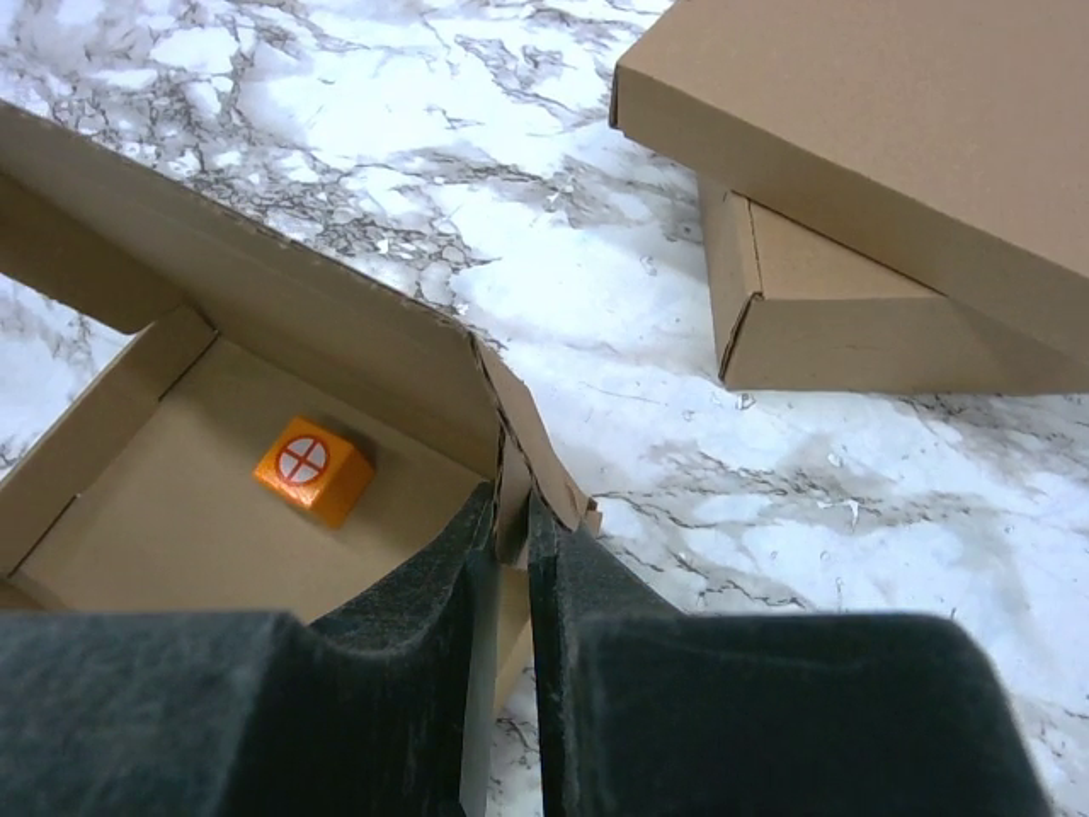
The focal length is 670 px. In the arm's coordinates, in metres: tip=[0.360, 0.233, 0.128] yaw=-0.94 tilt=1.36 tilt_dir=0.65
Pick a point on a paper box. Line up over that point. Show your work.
Paper box: at (133, 509)
Spot straight below the gripper: (517, 493)
Gap right in the picture ≈ -0.168 m
Gap up in the picture ≈ 0.037 m (measured parallel to the ground, though from here the point appears below the landing spot)
Picture right, in the arm's axes = (cos(yaw), sin(yaw)) = (cos(-0.94), sin(-0.94)) = (0.590, -0.808)
Picture up, in the arm's axes = (-sin(yaw), cos(yaw)) = (0.808, 0.590)
Move = gap right × picture right + gap up × picture up = -0.168 × (0.590, -0.808) + 0.037 × (0.808, 0.590) = (-0.069, 0.158) m
New position = tip + move = (0.360, 0.233) + (-0.069, 0.158) = (0.291, 0.391) m
Distance to move = √((-0.069)² + 0.158²) = 0.172 m
Lined up before moving (within 0.02 m)? 0.172 ≥ 0.02, so no
